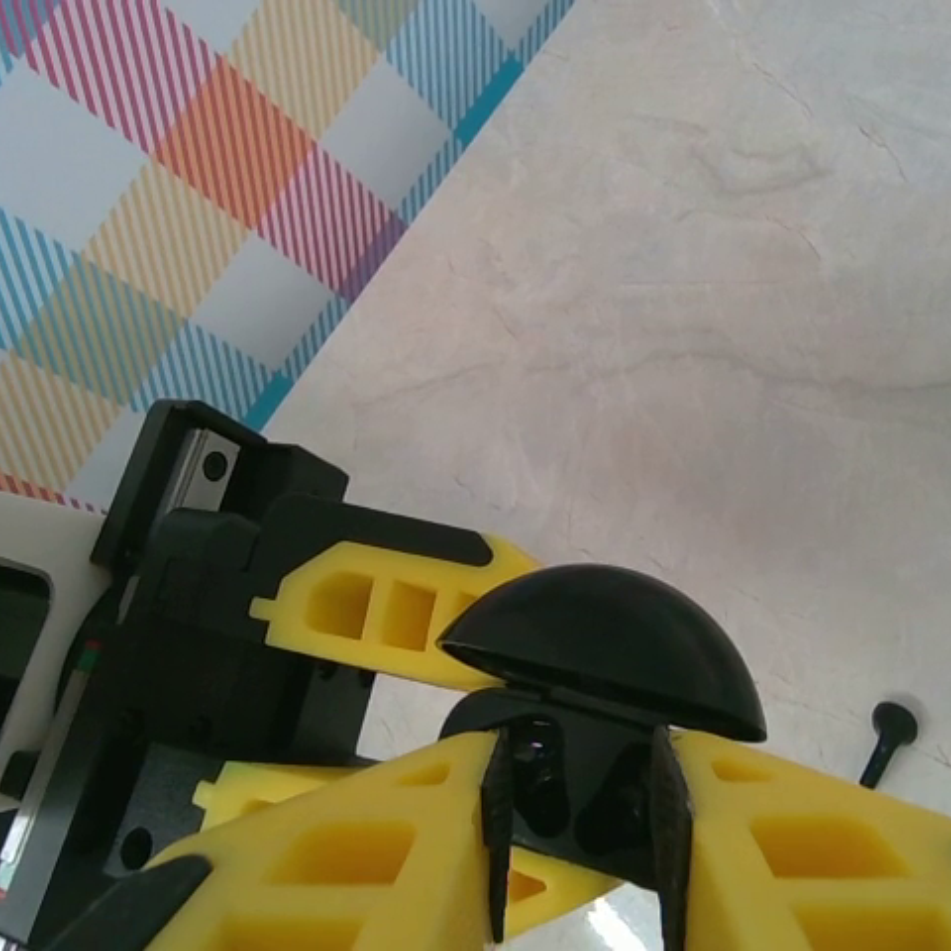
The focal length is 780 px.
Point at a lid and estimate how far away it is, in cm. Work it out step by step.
Pixel: (607, 642)
Endpoints: (475, 602), (749, 673)
Span in pixels = √((749 - 475)² + (673 - 602)²) = 283 px
Actual span ≈ 3.8 cm
Depth = focal length · actual span / span in pixels = 780 · 3.8 / 283 = 10.5 cm
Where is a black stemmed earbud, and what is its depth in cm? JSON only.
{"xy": [888, 739], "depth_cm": 27.8}
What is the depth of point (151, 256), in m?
0.584
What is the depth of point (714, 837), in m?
0.065
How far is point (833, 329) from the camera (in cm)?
36.9
